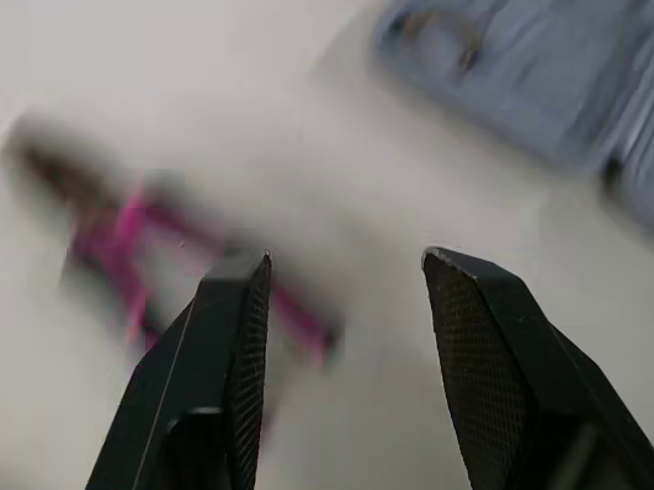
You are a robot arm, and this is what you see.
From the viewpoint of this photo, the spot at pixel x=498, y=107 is 23.2cm away.
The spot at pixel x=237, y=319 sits 6.7cm from the camera.
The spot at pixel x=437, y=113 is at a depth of 22.5cm.
